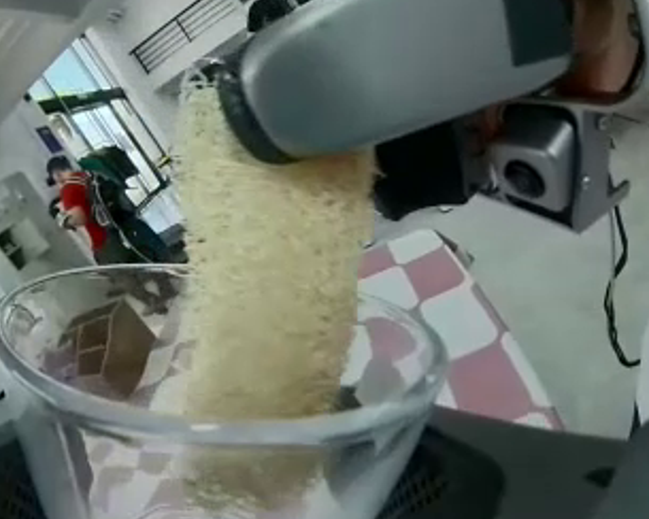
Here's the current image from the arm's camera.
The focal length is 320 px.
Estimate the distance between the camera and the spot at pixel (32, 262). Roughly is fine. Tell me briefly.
Maybe 7 feet.
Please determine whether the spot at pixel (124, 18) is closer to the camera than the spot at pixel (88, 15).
no
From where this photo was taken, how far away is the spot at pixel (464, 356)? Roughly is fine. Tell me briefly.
Roughly 1 foot.
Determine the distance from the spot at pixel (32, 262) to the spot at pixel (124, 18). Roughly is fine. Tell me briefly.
About 24 feet apart.
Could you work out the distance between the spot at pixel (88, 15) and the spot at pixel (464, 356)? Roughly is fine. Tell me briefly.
12 feet or so.
